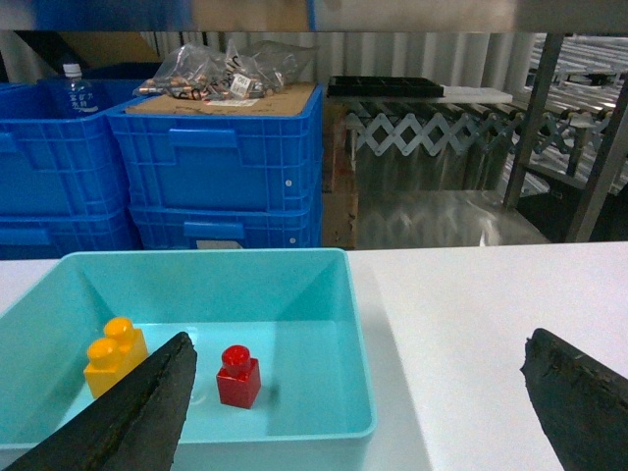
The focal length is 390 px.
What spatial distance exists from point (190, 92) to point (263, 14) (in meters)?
0.31

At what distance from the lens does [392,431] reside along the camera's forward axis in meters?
0.36

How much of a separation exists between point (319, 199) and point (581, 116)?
1.27 m

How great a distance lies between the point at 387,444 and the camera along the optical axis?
350 millimetres

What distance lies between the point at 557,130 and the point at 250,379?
168.4 cm

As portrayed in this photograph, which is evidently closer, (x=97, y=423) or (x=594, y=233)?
(x=97, y=423)

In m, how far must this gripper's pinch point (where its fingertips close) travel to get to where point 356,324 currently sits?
0.23

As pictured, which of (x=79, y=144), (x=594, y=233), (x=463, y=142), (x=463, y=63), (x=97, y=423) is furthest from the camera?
(x=463, y=63)

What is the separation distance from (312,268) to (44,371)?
28.7cm

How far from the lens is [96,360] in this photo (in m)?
0.36

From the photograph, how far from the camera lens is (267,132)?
0.60 m

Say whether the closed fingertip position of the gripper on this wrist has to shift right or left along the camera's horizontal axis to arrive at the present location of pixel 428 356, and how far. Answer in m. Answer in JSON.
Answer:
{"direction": "right", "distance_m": 0.114}

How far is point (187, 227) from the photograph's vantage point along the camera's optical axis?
0.68 metres

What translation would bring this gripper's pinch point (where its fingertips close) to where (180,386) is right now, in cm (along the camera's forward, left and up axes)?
(-1.3, 4.0, -0.9)

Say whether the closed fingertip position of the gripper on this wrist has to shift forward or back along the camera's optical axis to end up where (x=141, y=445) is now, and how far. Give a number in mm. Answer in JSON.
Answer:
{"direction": "back", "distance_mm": 27}

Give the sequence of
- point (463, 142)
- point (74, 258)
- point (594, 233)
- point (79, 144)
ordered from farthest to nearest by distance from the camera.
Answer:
point (463, 142) > point (594, 233) > point (79, 144) > point (74, 258)

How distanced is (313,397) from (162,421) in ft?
1.08

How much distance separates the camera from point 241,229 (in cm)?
67.1

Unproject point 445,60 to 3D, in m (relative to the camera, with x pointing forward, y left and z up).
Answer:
(2.014, -0.652, 0.958)

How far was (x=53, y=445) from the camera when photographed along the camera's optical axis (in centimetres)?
6.4

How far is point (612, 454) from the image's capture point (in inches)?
2.90

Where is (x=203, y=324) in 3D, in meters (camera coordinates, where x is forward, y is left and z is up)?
(0.482, 0.141, -0.095)

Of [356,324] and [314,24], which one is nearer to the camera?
[356,324]

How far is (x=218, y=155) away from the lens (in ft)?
2.05

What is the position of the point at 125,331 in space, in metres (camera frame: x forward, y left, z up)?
(0.389, 0.191, -0.084)

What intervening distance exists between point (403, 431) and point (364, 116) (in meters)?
1.35

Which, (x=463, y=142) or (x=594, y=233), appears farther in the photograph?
(x=463, y=142)
